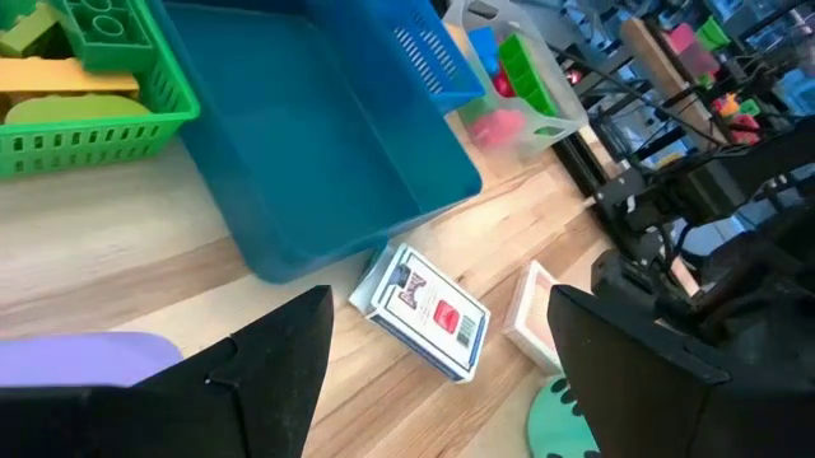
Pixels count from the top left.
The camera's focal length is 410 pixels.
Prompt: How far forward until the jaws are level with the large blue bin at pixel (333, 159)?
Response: 248mm

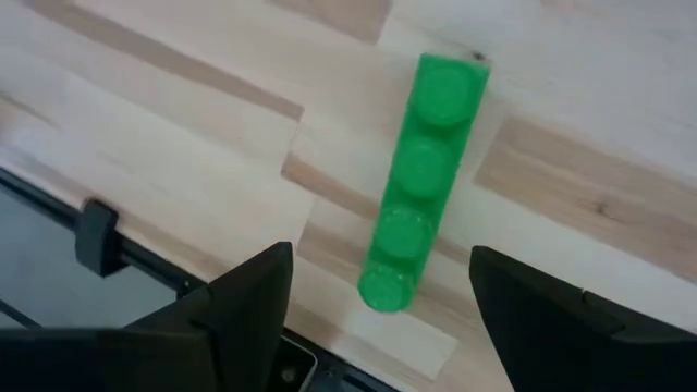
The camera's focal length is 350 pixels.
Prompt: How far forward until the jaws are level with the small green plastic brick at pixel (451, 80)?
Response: 52mm

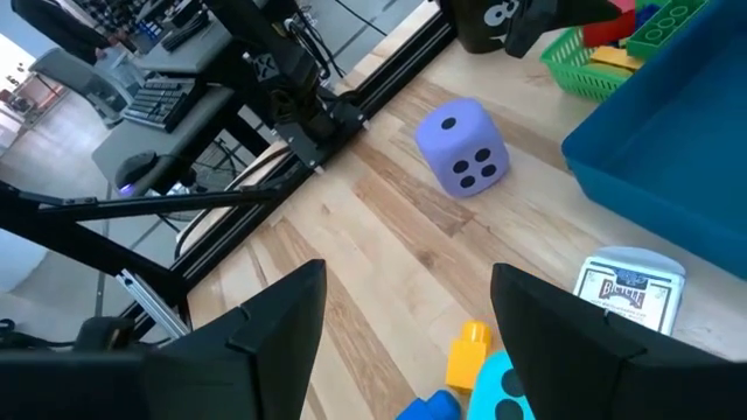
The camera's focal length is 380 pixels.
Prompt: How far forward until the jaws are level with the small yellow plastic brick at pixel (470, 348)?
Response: 160mm

